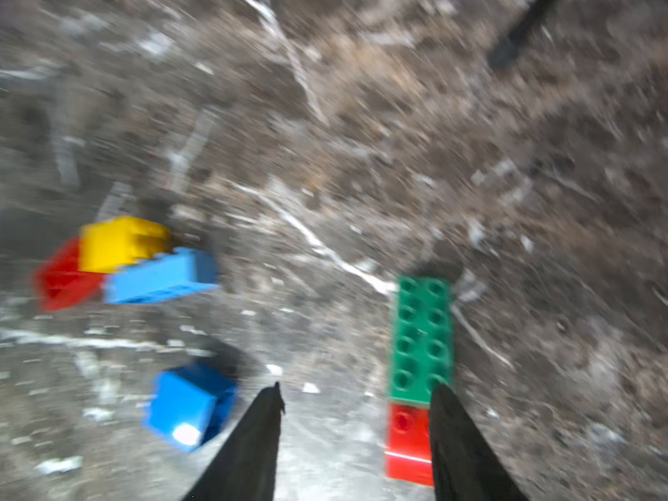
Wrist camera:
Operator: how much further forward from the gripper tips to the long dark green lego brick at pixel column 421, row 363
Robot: 6.1 centimeters.
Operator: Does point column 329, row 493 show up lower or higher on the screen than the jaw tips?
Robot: Lower.
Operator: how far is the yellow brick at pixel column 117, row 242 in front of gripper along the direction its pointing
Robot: 14.0 centimeters.
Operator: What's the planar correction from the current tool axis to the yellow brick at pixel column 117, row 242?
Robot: Left: 16.7 centimeters; down: 3.6 centimeters.
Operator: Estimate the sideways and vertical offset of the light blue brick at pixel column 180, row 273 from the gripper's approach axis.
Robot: Left: 11.4 centimeters; down: 4.5 centimeters.
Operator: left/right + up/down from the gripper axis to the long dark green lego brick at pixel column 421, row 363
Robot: Right: 3.7 centimeters; down: 5.6 centimeters.
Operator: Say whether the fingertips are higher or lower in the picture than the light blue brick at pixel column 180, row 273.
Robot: Lower.
